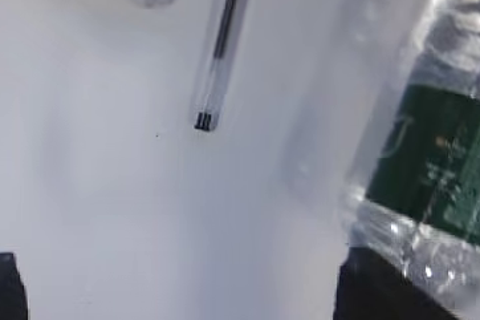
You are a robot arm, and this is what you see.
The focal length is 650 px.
Measure the sideways offset of the bottle at (463, 125) from the jaws.
[A] left by 12 centimetres [B] right by 12 centimetres
[B] right by 12 centimetres
How far ahead, along the approach direction, is the bottle at (463, 125) from the gripper fingers?
[A] 81 centimetres [B] 14 centimetres [C] 25 centimetres [D] 45 centimetres
[B] 14 centimetres
